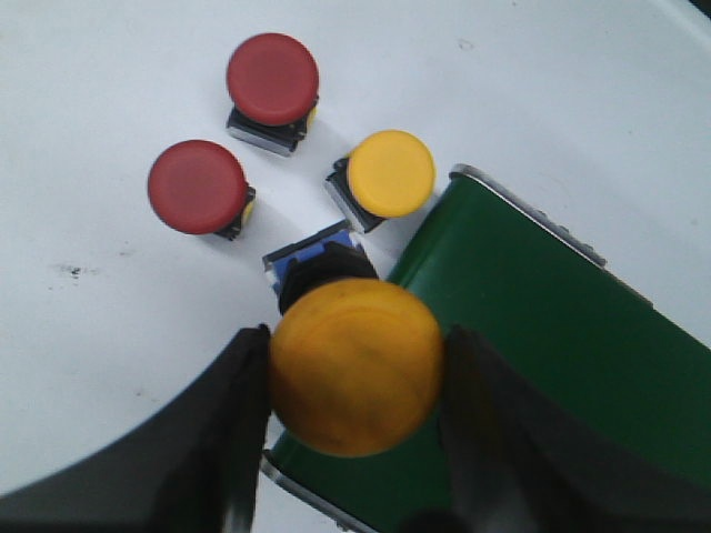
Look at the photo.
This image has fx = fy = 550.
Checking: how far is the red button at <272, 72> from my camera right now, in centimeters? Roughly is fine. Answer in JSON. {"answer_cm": 23}
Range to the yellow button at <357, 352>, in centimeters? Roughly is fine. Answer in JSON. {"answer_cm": 11}
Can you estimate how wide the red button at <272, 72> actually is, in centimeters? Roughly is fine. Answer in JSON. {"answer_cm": 4}
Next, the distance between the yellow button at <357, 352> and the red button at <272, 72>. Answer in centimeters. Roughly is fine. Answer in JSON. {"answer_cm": 15}
